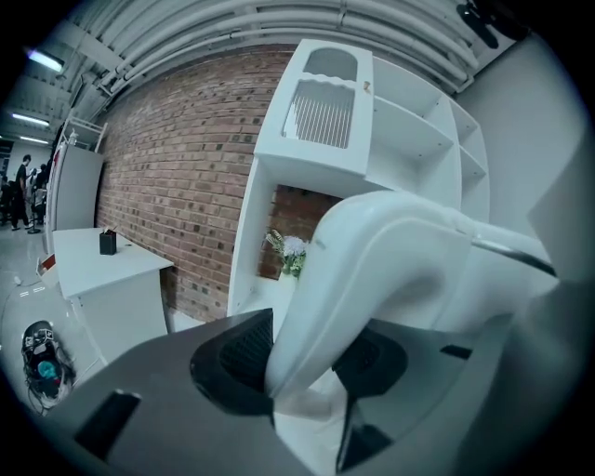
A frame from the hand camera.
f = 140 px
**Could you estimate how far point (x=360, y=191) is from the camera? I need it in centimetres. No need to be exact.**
45 centimetres

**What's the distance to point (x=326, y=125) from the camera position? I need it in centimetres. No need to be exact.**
33 centimetres

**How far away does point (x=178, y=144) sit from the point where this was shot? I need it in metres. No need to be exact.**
0.66 metres

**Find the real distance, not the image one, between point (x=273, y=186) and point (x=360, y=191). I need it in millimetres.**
339 millimetres

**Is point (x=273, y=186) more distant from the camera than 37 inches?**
No

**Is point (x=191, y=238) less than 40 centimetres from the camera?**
No

